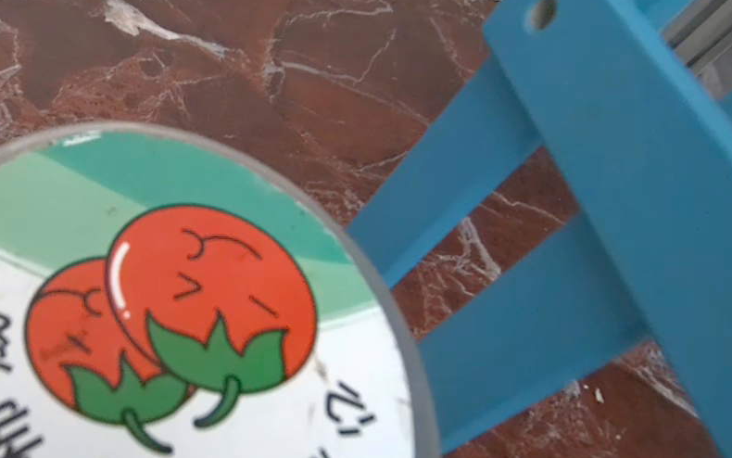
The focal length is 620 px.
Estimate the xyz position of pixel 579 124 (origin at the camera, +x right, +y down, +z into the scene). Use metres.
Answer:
(0.032, -0.016, 0.121)

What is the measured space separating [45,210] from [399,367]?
2.36 inches

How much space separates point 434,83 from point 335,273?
295mm

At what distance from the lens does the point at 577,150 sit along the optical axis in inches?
4.75

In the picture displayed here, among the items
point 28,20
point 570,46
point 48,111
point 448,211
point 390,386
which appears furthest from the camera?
point 28,20

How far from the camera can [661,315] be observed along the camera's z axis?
10.7cm

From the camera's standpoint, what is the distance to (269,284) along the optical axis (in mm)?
101

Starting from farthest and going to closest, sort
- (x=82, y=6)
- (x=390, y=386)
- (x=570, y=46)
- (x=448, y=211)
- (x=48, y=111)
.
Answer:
(x=82, y=6), (x=48, y=111), (x=448, y=211), (x=570, y=46), (x=390, y=386)

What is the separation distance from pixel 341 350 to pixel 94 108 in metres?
0.190

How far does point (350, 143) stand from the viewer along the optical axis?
0.320m

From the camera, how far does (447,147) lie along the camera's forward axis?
15.3 cm

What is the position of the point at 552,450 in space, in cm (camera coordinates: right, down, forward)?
(6.2, 7.6, 27.2)

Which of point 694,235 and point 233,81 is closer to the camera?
point 694,235

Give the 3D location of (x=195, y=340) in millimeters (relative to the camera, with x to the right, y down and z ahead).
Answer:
(-24, 15, 88)

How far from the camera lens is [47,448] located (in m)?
0.068

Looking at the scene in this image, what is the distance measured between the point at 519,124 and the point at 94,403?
0.097 metres

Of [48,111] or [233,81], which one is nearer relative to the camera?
[48,111]

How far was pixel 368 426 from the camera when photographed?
97mm

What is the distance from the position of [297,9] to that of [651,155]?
11.43 inches

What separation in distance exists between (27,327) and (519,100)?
0.102 metres

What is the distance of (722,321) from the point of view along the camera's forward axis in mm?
101

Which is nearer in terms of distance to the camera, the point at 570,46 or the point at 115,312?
the point at 115,312

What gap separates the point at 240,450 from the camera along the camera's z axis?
83 millimetres
